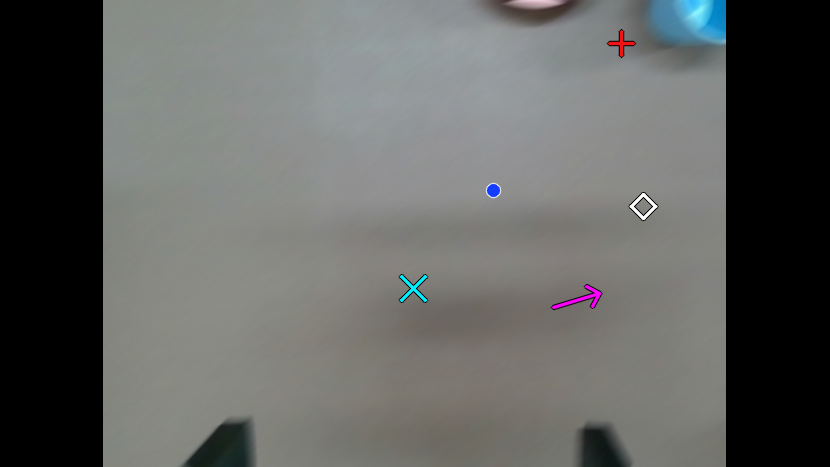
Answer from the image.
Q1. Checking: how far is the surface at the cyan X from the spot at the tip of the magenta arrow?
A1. 181 millimeters

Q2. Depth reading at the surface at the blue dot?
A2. 522 millimeters

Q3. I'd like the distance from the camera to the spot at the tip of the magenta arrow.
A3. 532 millimeters

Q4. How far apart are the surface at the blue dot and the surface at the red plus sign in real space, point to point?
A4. 175 millimeters

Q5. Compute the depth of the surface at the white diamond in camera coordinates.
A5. 513 millimeters

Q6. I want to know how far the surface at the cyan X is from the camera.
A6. 546 millimeters

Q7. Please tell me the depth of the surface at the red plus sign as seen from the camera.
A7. 487 millimeters

